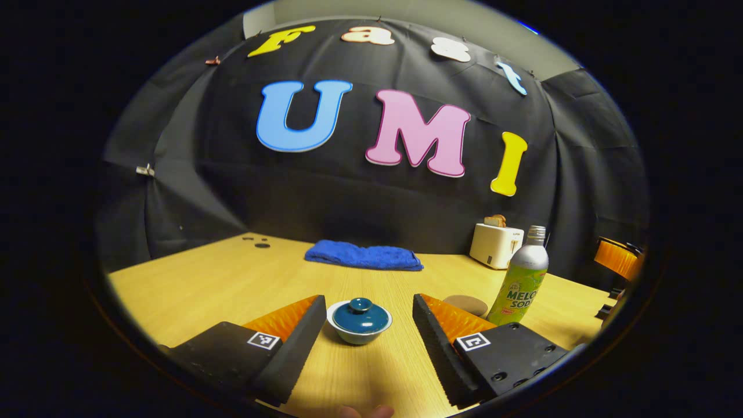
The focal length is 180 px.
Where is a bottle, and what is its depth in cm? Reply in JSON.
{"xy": [519, 279], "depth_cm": 14.8}
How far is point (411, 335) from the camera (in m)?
0.19
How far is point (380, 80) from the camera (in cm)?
51.0
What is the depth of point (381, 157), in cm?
56.1
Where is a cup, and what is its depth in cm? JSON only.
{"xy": [359, 324], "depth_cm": 15.2}
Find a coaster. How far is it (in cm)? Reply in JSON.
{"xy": [465, 304], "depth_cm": 26.7}
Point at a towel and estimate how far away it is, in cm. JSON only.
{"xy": [363, 257], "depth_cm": 51.6}
